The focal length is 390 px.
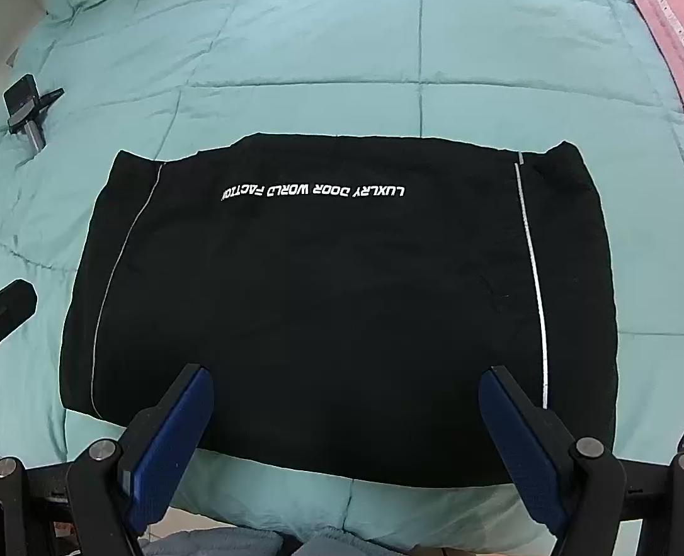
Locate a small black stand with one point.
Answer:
(26, 107)

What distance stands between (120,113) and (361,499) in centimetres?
67.3

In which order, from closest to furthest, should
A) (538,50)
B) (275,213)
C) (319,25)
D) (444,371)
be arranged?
1. (444,371)
2. (275,213)
3. (538,50)
4. (319,25)

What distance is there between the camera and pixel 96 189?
0.498 metres

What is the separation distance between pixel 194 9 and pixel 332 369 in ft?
2.596

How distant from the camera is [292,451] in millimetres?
262

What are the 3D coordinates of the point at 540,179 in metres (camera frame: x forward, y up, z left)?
(0.297, 0.085, -0.172)

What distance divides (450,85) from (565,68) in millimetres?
176

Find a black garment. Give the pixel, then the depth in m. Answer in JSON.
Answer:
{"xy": [339, 305], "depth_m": 0.276}

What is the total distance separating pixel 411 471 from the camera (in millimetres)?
244

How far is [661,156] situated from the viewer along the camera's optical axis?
33.8 centimetres

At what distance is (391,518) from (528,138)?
416 mm

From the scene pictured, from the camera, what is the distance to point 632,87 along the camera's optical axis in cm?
38.1

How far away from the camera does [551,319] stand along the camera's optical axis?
24.8 centimetres

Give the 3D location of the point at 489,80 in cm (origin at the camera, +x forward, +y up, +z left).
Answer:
(43.3, 25.7, -19.2)

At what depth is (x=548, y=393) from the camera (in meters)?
0.231

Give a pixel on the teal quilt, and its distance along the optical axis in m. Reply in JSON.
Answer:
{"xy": [351, 34], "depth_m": 0.511}

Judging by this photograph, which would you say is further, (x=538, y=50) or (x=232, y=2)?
(x=232, y=2)

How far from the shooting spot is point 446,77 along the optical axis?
17.66 inches

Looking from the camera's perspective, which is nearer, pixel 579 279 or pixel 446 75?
pixel 579 279
